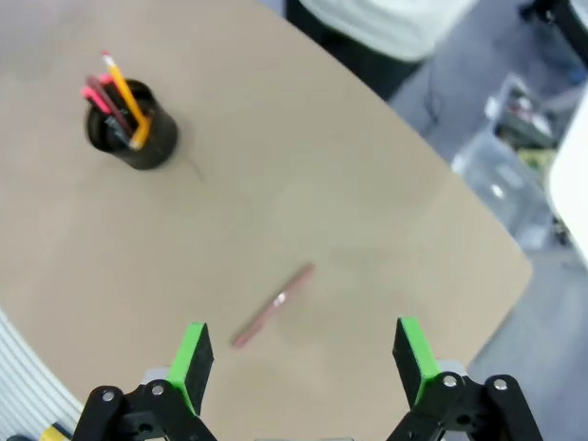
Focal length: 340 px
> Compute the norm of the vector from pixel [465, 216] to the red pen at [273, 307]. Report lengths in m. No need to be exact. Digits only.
0.28
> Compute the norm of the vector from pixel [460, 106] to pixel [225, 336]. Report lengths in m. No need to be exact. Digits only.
1.51
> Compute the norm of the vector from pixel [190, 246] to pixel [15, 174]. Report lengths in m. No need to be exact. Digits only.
0.31
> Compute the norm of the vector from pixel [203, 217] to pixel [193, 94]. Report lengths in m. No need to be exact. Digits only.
0.16
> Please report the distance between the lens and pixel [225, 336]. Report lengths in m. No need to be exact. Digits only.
0.40
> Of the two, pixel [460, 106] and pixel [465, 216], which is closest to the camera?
pixel [465, 216]
